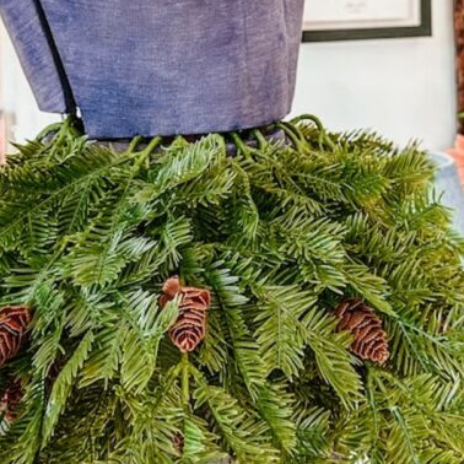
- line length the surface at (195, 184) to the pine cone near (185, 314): 3.5 in
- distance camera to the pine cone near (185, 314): 26.4 in
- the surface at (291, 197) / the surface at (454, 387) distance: 6.3 in
